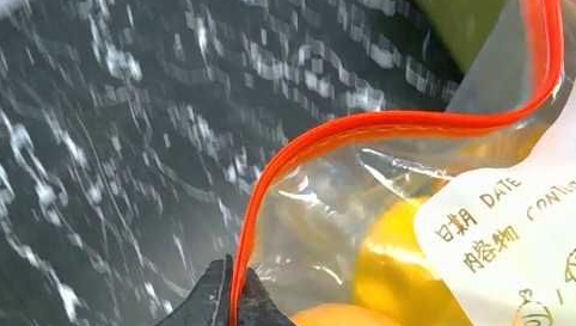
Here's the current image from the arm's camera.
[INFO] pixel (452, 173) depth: 0.164 metres
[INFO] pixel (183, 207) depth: 0.445 metres
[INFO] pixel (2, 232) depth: 0.434 metres
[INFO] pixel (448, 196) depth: 0.160 metres
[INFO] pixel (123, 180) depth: 0.460 metres
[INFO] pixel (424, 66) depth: 0.522 metres
